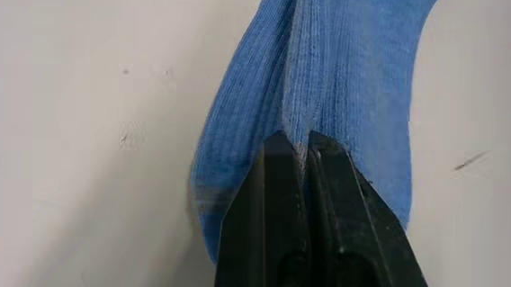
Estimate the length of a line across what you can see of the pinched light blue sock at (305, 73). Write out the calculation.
True span ≈ 7.3 cm
Endpoints: (232, 61), (410, 92)
Span in pixels = sqrt((410 - 232)^2 + (92 - 61)^2) = 181 px
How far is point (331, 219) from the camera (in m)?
0.06
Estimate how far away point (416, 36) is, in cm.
15.8
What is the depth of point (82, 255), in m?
0.11
